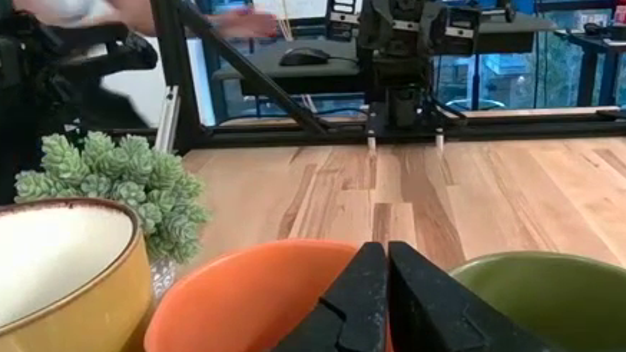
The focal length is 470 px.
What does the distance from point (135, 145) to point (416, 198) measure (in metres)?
0.32

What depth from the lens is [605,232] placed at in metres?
0.44

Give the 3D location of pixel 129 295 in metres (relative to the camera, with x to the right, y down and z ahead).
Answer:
(-0.056, 0.037, 0.145)

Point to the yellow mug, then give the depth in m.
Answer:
(5,296), 0.187 m

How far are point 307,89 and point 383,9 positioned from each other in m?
0.59

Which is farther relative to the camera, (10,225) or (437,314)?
(10,225)

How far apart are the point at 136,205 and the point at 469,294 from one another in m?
0.29

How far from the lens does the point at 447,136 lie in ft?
2.45

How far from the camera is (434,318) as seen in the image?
0.219ft

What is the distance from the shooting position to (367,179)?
618mm

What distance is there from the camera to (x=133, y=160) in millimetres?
348

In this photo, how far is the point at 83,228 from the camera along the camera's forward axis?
19.1 cm

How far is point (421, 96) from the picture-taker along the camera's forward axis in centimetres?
74.6

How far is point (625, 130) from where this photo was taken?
70.0cm

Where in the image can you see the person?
[33,9]

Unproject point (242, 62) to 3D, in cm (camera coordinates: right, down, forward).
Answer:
(-10.9, -18.1, 74.8)

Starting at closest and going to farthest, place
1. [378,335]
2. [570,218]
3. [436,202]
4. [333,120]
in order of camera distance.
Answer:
[378,335]
[570,218]
[436,202]
[333,120]

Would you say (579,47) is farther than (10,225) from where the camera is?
Yes

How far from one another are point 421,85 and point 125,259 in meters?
0.64
